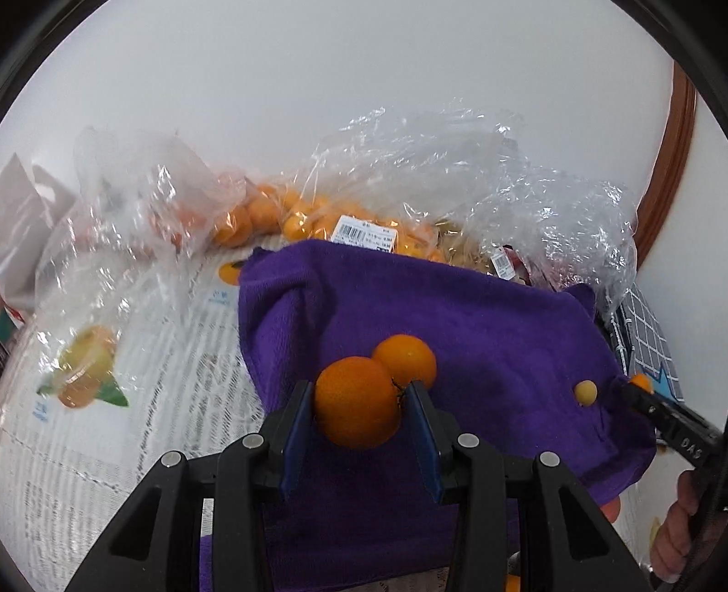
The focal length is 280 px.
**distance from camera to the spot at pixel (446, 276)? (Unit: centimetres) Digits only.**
23.9

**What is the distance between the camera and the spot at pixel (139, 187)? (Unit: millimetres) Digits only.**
161

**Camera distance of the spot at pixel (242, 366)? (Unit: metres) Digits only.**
0.158

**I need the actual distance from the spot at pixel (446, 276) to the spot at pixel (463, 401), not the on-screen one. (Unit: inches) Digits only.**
4.3

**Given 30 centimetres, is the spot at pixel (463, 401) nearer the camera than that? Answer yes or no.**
Yes.

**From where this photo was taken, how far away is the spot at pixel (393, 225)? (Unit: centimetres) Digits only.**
26.9

